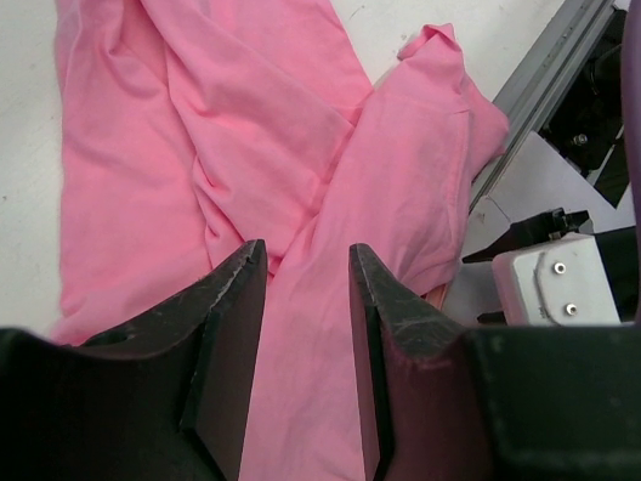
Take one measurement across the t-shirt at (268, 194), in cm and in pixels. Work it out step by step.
Real size ≈ 32.2 cm
Edges: (62, 192), (469, 196)
Apparent size = √((469 - 62)² + (196 - 192)²) = 407 px
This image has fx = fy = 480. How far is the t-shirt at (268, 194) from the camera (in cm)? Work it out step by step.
Distance = focal length × real size / apparent size = 480 × 32.2 / 407 = 38.0 cm
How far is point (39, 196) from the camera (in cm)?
34.2
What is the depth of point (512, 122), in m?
0.468
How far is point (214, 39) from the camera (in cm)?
36.6
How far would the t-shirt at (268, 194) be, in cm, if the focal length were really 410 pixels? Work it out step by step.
Distance = focal length × real size / apparent size = 410 × 32.2 / 407 = 32.4 cm
